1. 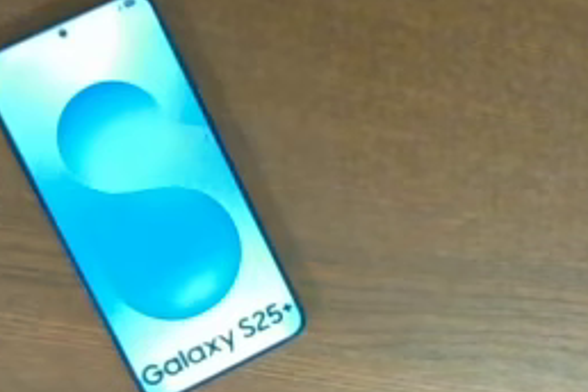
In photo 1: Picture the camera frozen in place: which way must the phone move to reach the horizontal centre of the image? right
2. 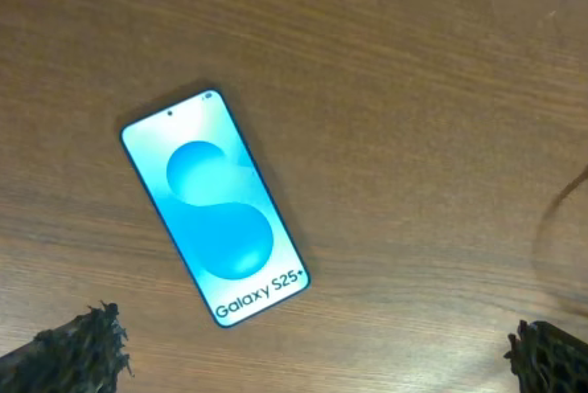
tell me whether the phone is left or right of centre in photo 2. left
